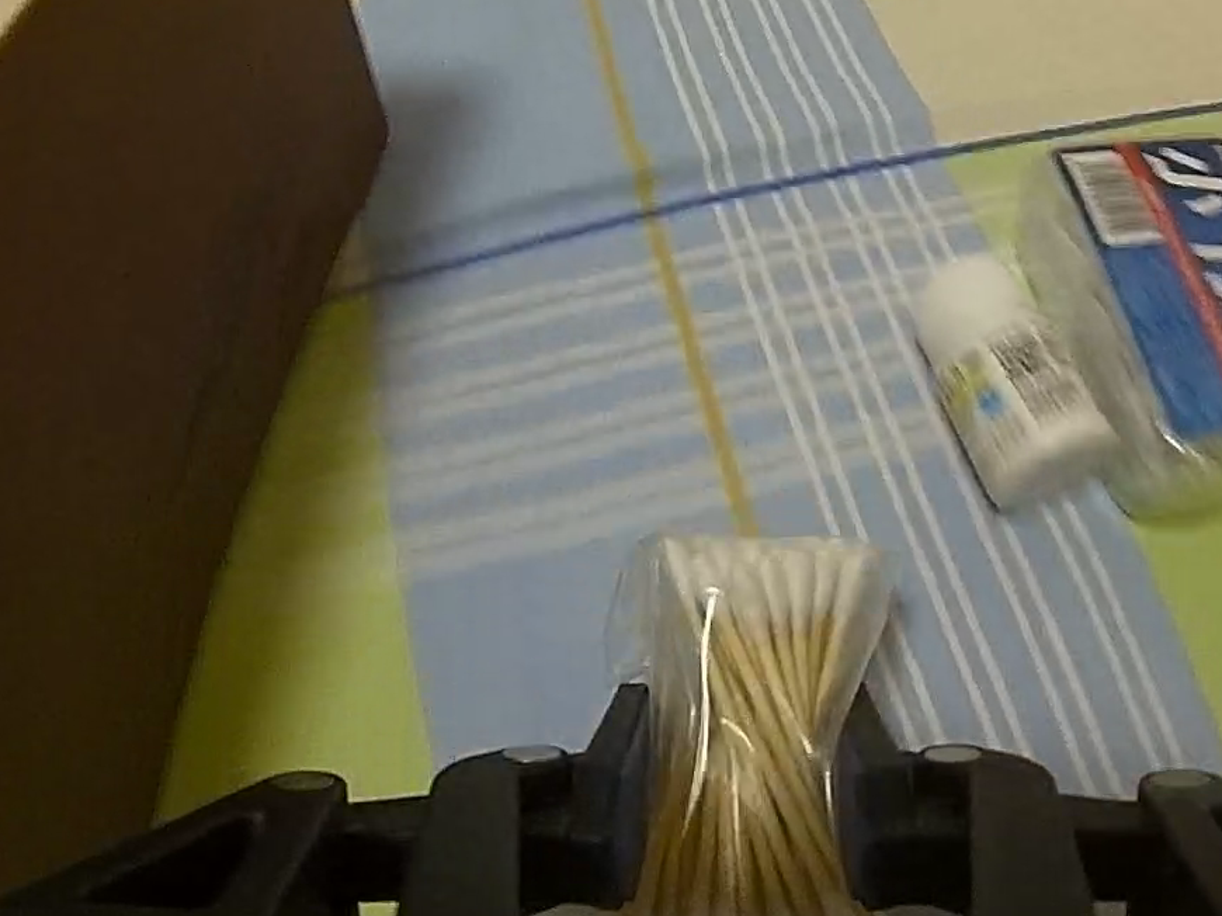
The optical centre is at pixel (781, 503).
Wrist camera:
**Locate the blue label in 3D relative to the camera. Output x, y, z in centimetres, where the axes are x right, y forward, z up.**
(9.1, 19.5, 2.7)

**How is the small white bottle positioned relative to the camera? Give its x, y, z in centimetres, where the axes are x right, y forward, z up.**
(4.7, 19.4, 1.5)

